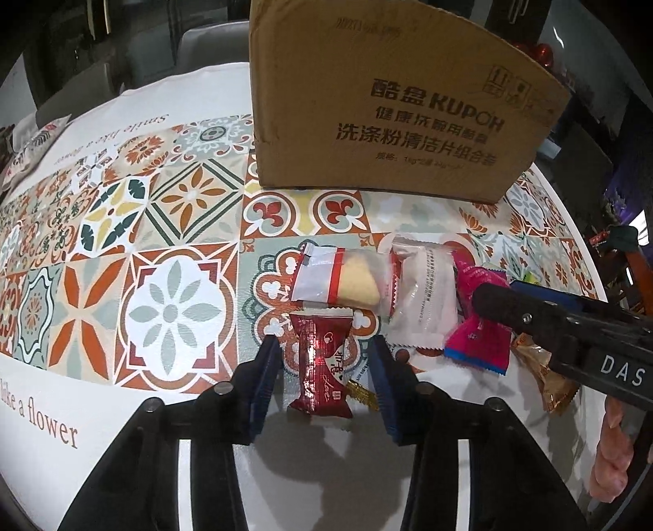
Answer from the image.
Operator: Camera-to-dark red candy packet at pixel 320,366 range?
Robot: 0.112m
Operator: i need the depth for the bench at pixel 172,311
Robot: 0.133m
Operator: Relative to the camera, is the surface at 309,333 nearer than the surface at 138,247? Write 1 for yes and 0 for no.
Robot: 1
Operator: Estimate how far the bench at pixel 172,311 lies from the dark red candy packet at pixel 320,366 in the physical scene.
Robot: 0.096m
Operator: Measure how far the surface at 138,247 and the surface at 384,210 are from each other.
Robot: 0.190m
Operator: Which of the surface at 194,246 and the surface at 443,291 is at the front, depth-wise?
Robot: The surface at 443,291
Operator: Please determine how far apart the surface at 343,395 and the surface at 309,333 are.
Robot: 0.034m
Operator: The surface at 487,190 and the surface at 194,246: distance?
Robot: 0.249m
